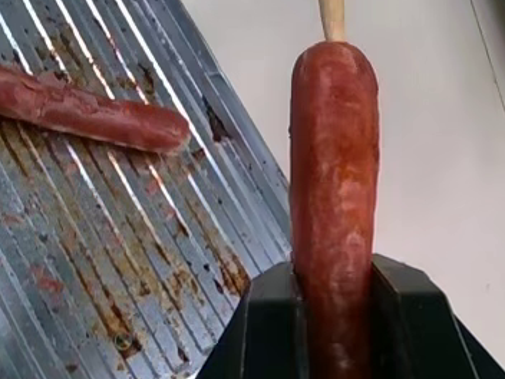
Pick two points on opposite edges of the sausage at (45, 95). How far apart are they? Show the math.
Physical span ≈ 1.7 cm
Endpoints: (38, 123), (51, 76)
Apparent span = √((51 − 38)² + (123 − 76)²) = 49 px
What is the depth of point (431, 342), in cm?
6.8
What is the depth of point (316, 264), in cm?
8.6
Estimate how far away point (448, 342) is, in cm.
6.9
